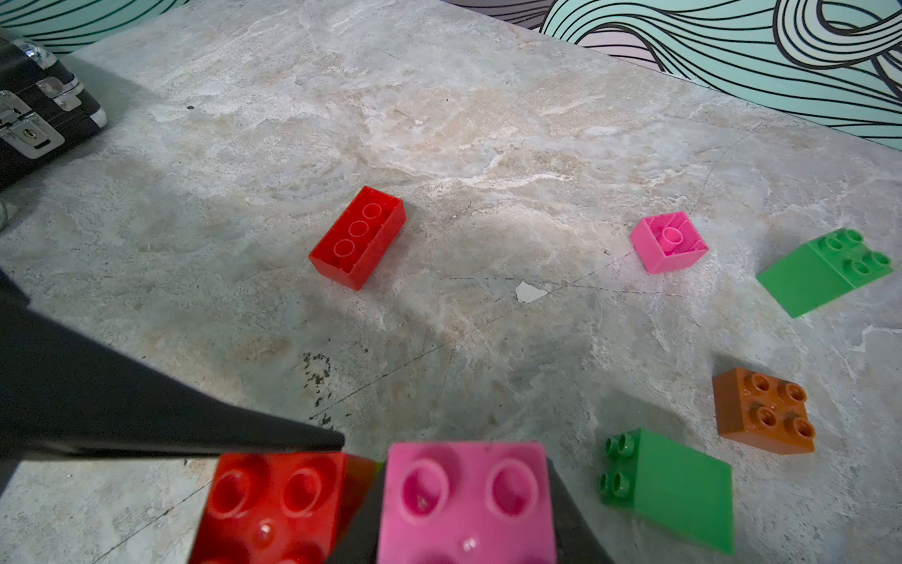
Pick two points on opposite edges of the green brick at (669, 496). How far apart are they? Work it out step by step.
True size ~ 3.3 cm
Edge pixels: (658, 523), (689, 448)
Size in pixels = sqrt((689 - 658)**2 + (523 - 448)**2) = 81 px
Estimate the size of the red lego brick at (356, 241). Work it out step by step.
True size ~ 6.7 cm
Edge pixels: (330, 278), (389, 195)
Size in pixels = sqrt((389 - 330)**2 + (278 - 195)**2) = 102 px
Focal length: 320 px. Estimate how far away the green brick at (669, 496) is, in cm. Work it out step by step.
Depth = focal length * true size / size in pixels = 320 * 3.3 / 81 = 13.0 cm
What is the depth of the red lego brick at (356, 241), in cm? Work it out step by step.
Depth = focal length * true size / size in pixels = 320 * 6.7 / 102 = 21.0 cm
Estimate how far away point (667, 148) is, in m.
0.294
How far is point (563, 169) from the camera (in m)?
0.274
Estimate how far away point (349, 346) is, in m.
0.189
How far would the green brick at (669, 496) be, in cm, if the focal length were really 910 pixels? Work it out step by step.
Depth = focal length * true size / size in pixels = 910 * 3.3 / 81 = 37.1 cm
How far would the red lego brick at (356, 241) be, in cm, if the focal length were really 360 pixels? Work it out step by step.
Depth = focal length * true size / size in pixels = 360 * 6.7 / 102 = 23.6 cm
